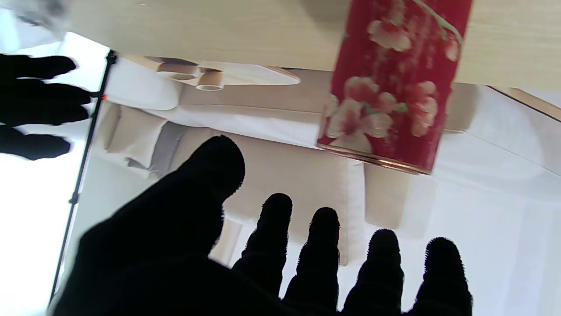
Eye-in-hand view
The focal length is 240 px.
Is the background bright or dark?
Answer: Bright, with washed-out whites
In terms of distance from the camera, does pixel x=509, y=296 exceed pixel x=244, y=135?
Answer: no
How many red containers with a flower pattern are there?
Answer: Just one
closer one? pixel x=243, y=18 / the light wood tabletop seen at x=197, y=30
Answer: pixel x=243, y=18
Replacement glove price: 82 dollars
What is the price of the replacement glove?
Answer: The replacement glove costs 82 dollars.
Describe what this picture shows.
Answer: Black-gloved or black-coloured fingers reach toward a red container with a pale flower pattern by a light wood surface, with pale furniture behind.
